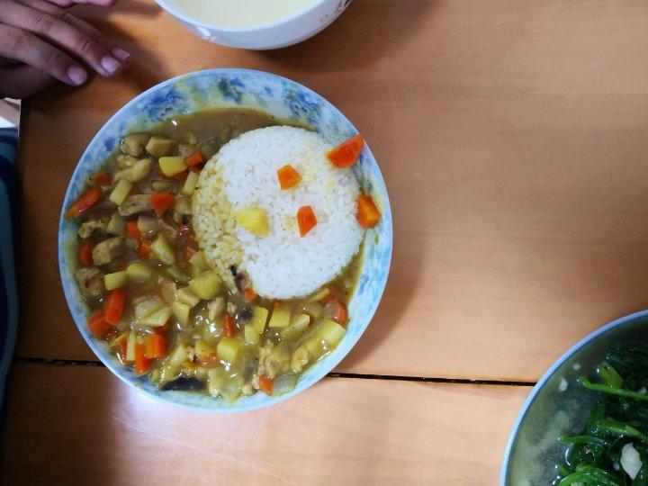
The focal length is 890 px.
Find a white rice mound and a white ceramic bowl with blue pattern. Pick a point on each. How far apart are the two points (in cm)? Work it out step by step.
White rice mound: at (263, 191), depth ~ 59.0 cm
White ceramic bowl with blue pattern: at (280, 107), depth ~ 59.1 cm
Offset across the image ~ 5.7 cm
Depth offset = 59.1 - 59.0 = 0.1 cm
Distance = sqrt(offset across the image**2 + depth offset**2) = sqrt(5.7**2 + 0.1**2) = 5.7 cm
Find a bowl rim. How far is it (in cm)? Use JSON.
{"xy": [119, 367], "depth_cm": 56.5}
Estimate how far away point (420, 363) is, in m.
0.591
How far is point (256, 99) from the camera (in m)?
0.590
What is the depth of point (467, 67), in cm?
59.7
